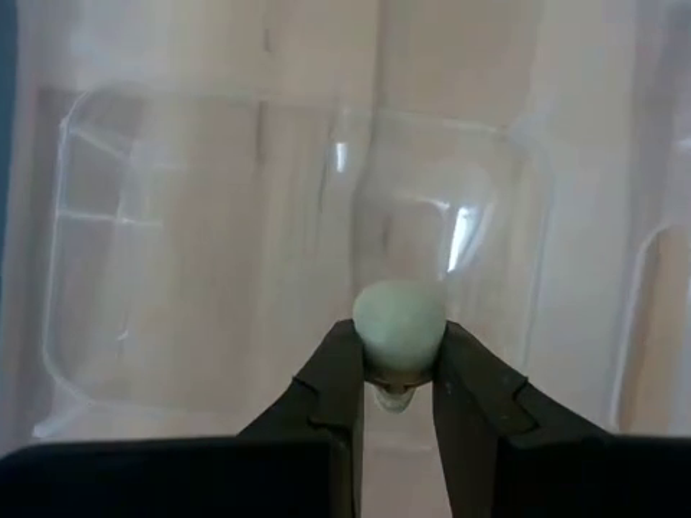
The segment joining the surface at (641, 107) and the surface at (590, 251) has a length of 5 cm.
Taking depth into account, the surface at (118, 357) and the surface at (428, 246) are 12 cm apart.
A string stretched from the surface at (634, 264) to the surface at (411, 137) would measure 9 cm.
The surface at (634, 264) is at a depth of 17 cm.
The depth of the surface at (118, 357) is 17 cm.
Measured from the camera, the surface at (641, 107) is 16 cm away.
